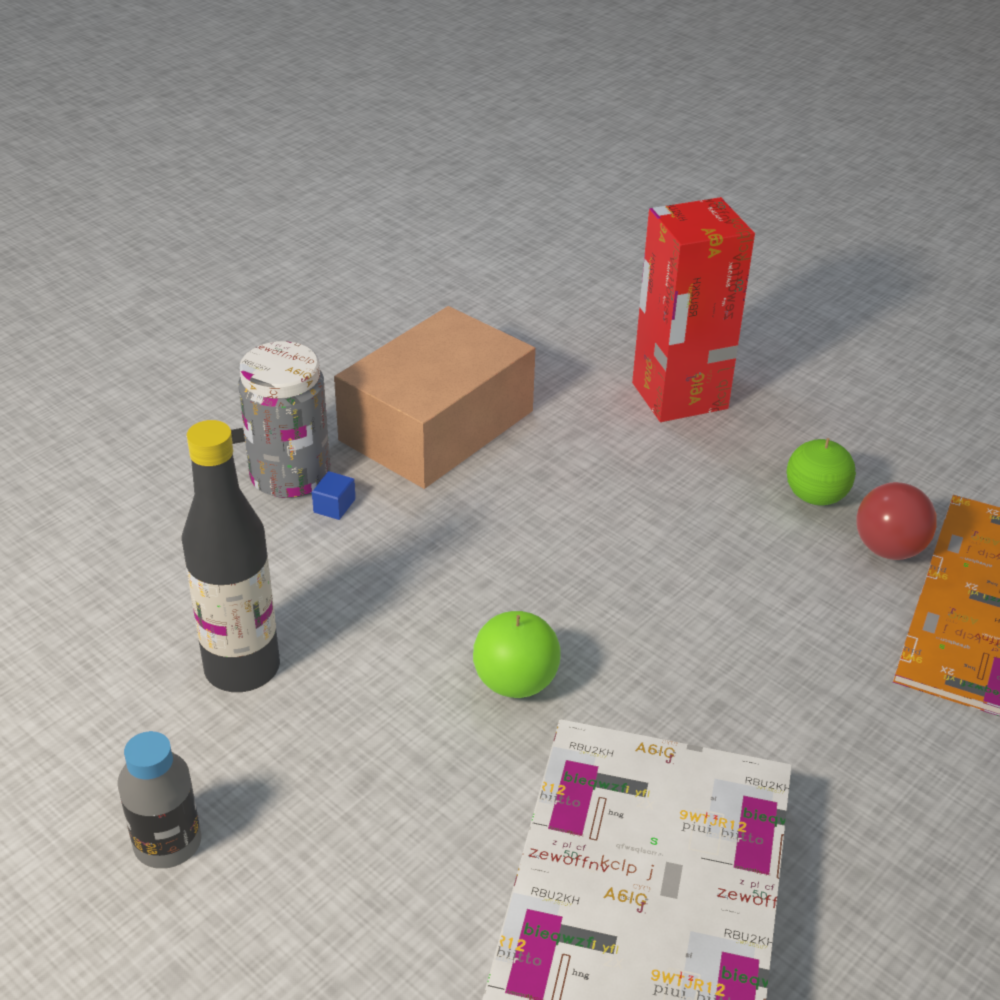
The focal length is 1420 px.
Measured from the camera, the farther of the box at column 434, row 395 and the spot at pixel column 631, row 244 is the spot at pixel column 631, row 244.
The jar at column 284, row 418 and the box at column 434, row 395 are 0.5 feet apart.
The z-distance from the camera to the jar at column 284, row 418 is 4.0 feet.
